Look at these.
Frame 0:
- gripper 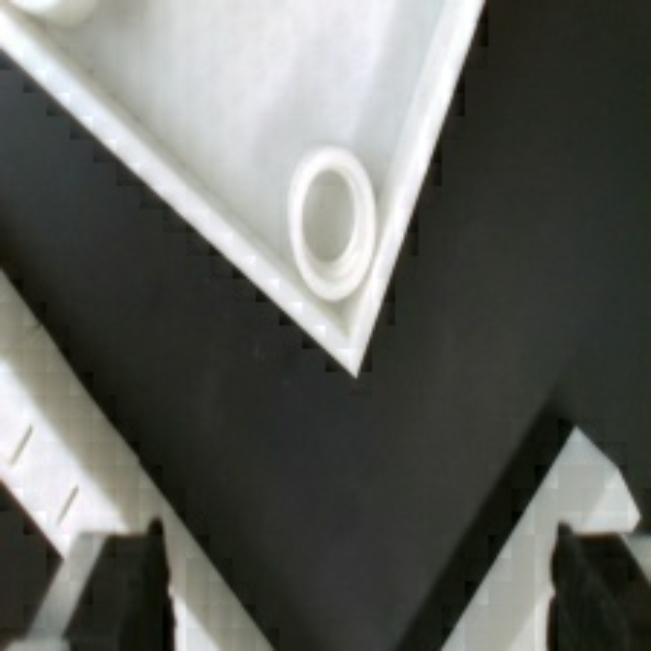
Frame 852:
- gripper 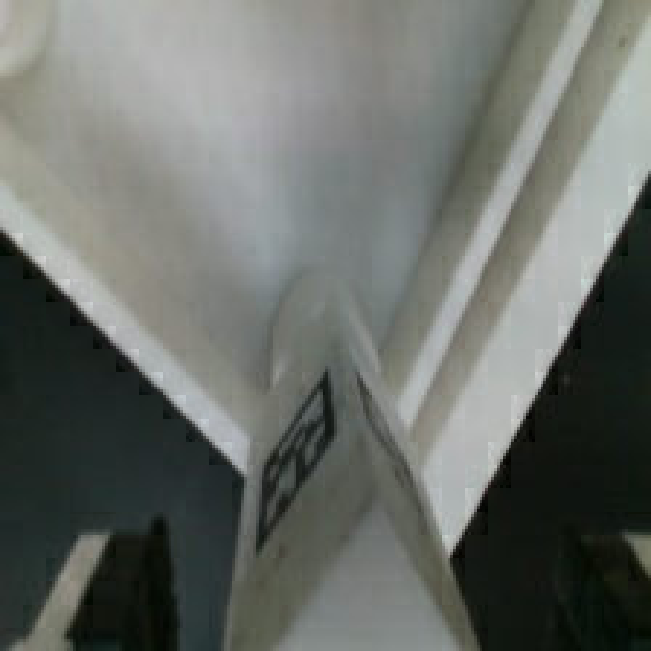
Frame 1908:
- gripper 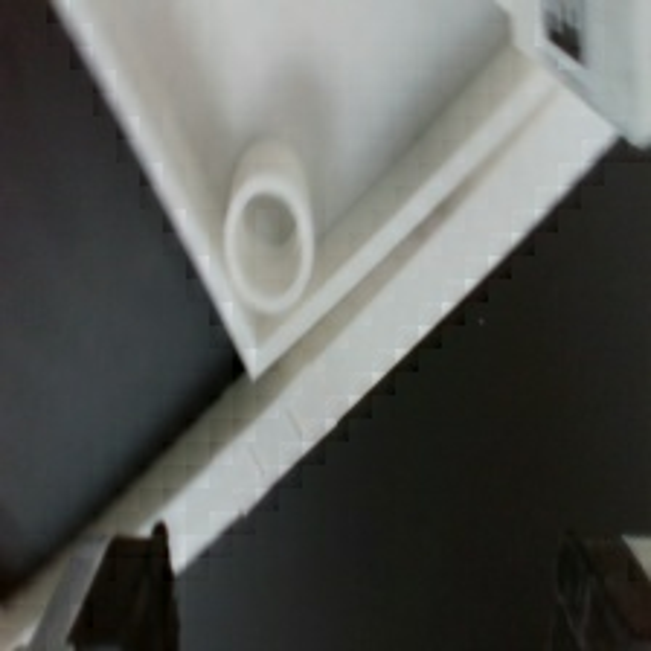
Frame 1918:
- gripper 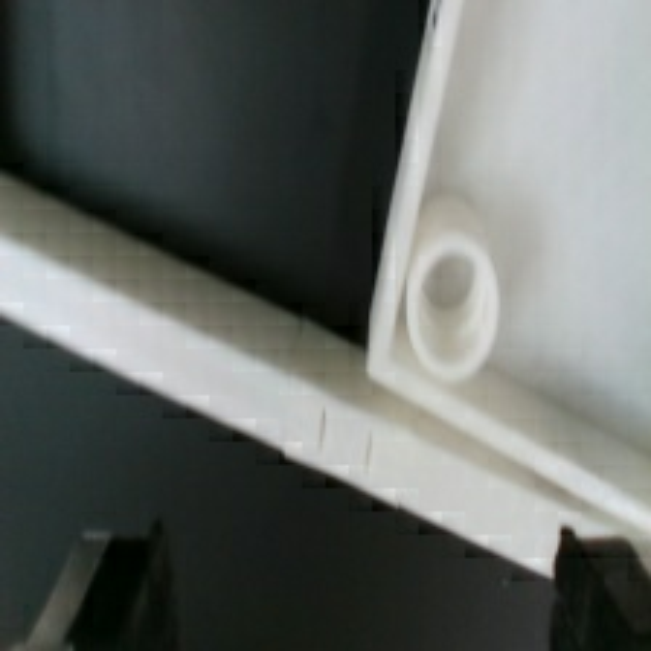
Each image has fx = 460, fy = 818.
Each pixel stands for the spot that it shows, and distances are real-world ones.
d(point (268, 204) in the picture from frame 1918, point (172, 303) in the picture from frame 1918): 5 cm
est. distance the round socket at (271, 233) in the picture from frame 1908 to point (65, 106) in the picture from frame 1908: 8 cm
